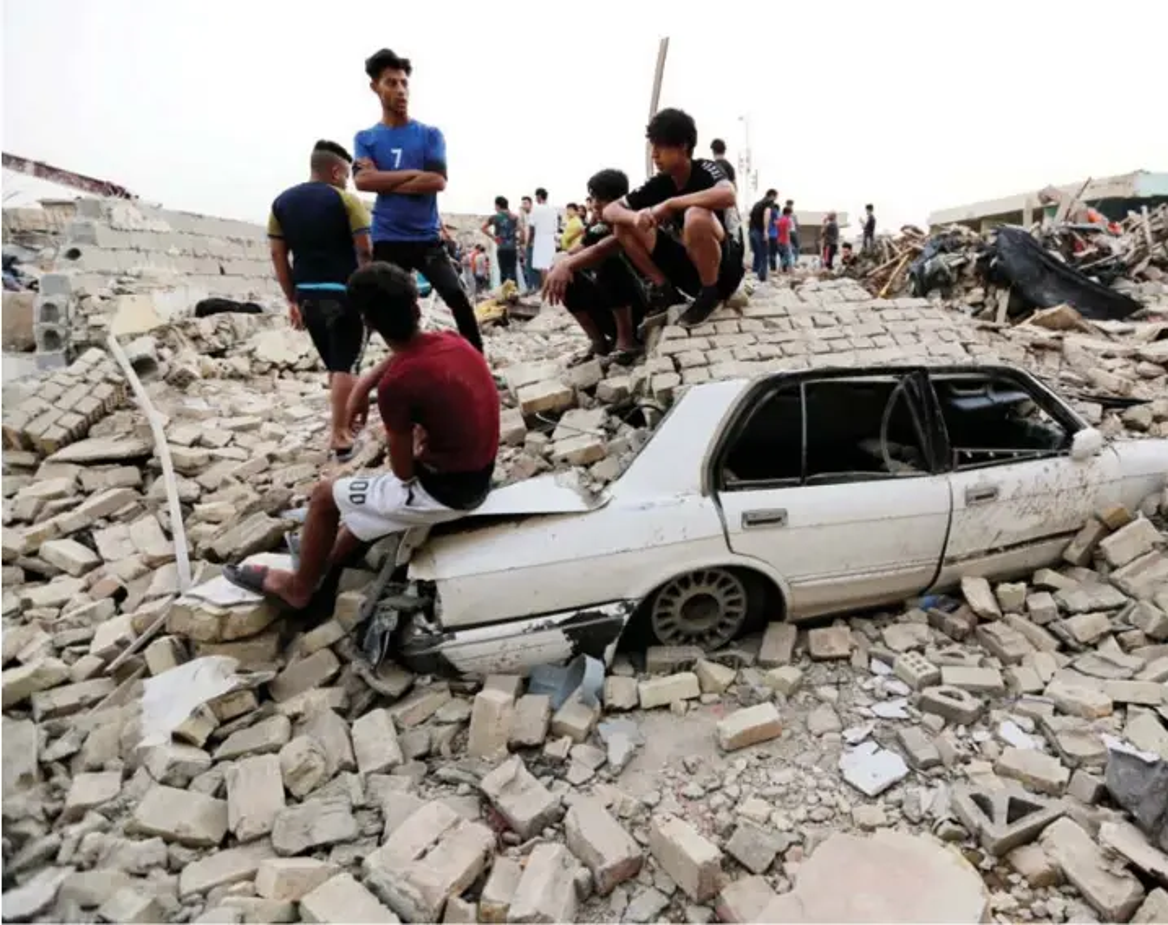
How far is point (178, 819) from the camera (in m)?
2.299
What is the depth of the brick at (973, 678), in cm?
285.7
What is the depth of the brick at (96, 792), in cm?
241.2
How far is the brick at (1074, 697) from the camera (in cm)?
271.7
